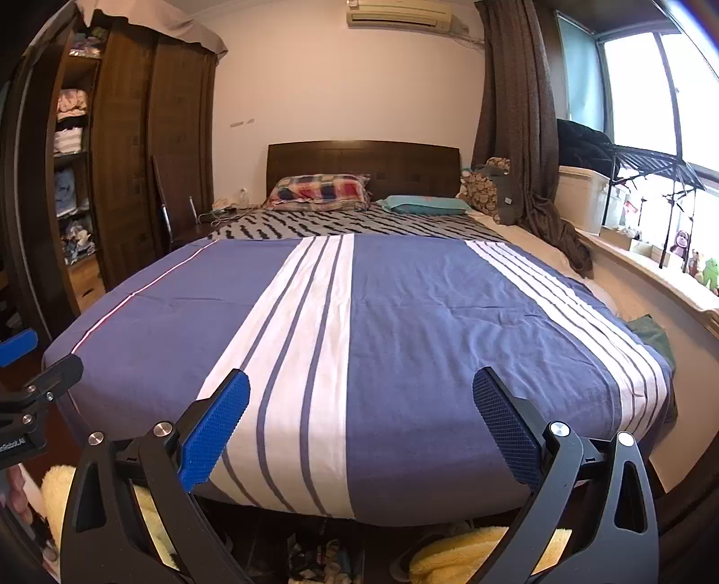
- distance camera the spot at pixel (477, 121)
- Depth: 1753 mm.
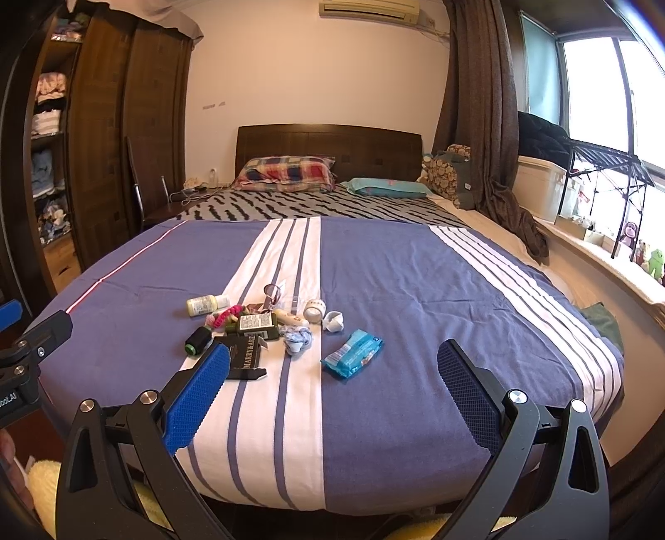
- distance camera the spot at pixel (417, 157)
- Depth: 1848 mm.
